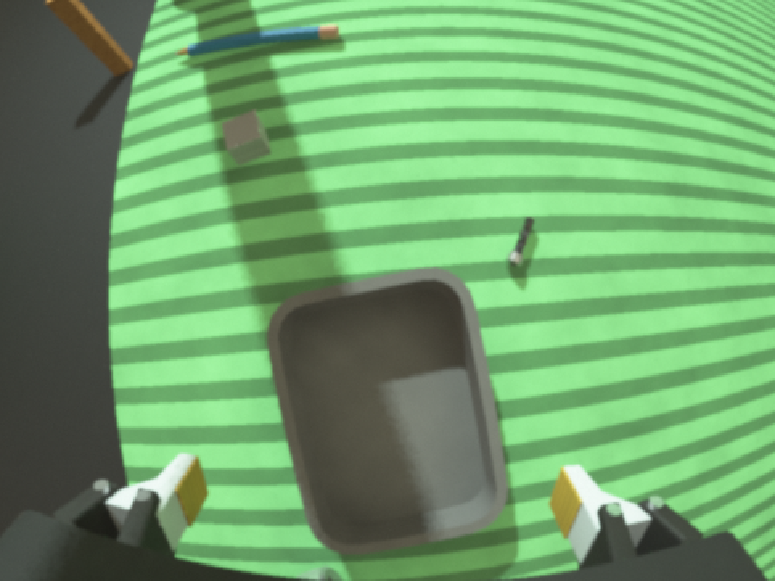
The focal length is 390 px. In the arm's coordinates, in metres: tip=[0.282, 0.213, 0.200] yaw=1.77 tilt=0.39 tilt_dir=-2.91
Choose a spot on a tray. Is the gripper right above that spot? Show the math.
Tray: pixel (388, 411)
Spot straight below the gripper: (384, 426)
Offset right in the picture ≈ 0.003 m
Offset up in the picture ≈ 0.009 m
Picture right, in the arm's axes = (cos(yaw), sin(yaw)) = (cos(1.77), sin(1.77)) = (-0.198, 0.980)
Picture up, in the arm's axes = (-sin(yaw), cos(yaw)) = (-0.980, -0.198)
Move = offset right × picture right + offset up × picture up = 0.003 × (-0.198, 0.980) + 0.009 × (-0.980, -0.198) = (-0.009, 0.001) m
New position = tip + move = (0.282, 0.213) + (-0.009, 0.001) = (0.273, 0.214) m
Length of the move = √((-0.009)² + 0.001²) = 0.009 m
Lined up (within 0.02 m)? 0.009 < 0.02, so yes
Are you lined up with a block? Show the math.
Block: pixel (246, 137)
Spot straight below the gripper: (384, 426)
Offset right in the picture ≈ -0.084 m
Offset up in the picture ≈ 0.164 m
Picture right, in the arm's axes = (cos(yaw), sin(yaw)) = (cos(1.77), sin(1.77)) = (-0.198, 0.980)
Picture up, in the arm's axes = (-sin(yaw), cos(yaw)) = (-0.980, -0.198)
Move = offset right × picture right + offset up × picture up = -0.084 × (-0.198, 0.980) + 0.164 × (-0.980, -0.198) = (-0.144, -0.115) m
New position = tip + move = (0.282, 0.213) + (-0.144, -0.115) = (0.138, 0.098) m
Length of the move = √((-0.144)² + (-0.115)²) = 0.184 m
Lined up (within 0.02 m)? 0.184 ≥ 0.02, so no
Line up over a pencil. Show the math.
Pencil: pixel (261, 39)
Spot straight below the gripper: (384, 426)
Offset right in the picture ≈ -0.096 m
Offset up in the picture ≈ 0.263 m
Picture right, in the arm's axes = (cos(yaw), sin(yaw)) = (cos(1.77), sin(1.77)) = (-0.198, 0.980)
Picture up, in the arm's axes = (-sin(yaw), cos(yaw)) = (-0.980, -0.198)
Move = offset right × picture right + offset up × picture up = -0.096 × (-0.198, 0.980) + 0.263 × (-0.980, -0.198) = (-0.239, -0.146) m
New position = tip + move = (0.282, 0.213) + (-0.239, -0.146) = (0.043, 0.067) m
Length of the move = √((-0.239)² + (-0.146)²) = 0.280 m
Lined up before moving (within 0.02 m)? 0.280 ≥ 0.02, so no
